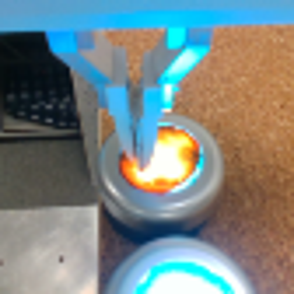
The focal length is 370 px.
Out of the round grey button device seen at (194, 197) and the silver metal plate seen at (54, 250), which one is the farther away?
The farther one is the silver metal plate.
